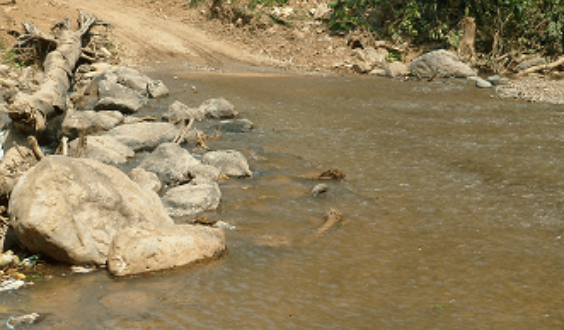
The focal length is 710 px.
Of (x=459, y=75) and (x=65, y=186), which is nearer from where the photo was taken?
(x=65, y=186)

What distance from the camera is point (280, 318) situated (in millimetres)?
4511

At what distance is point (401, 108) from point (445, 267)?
25.0 ft

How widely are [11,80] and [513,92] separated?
9.93 metres

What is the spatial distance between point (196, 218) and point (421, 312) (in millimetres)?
2451

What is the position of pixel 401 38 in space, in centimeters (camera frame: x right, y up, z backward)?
(325, 346, -1926)

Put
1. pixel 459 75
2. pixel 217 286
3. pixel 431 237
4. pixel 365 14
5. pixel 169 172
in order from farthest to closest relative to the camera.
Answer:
pixel 365 14, pixel 459 75, pixel 169 172, pixel 431 237, pixel 217 286

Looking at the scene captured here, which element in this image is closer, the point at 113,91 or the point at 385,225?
the point at 385,225

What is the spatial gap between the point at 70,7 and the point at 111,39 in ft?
6.33

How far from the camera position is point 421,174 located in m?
8.11

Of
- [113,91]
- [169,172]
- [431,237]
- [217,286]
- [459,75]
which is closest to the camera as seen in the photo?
[217,286]

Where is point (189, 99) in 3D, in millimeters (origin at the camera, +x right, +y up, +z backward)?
(-1628, 1166, -12668)

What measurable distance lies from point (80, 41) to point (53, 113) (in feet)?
21.6

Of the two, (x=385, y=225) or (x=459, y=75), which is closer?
(x=385, y=225)

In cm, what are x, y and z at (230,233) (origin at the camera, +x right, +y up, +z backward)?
(-43, -58, -599)

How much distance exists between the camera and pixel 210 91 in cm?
1387

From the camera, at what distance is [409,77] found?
55.3 ft

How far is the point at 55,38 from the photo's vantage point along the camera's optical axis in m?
14.6

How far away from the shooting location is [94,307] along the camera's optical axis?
15.1 ft

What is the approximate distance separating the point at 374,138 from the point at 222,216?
4105 mm

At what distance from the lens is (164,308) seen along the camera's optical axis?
461 cm

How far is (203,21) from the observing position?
21.2 metres

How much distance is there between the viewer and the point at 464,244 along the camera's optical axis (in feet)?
19.3
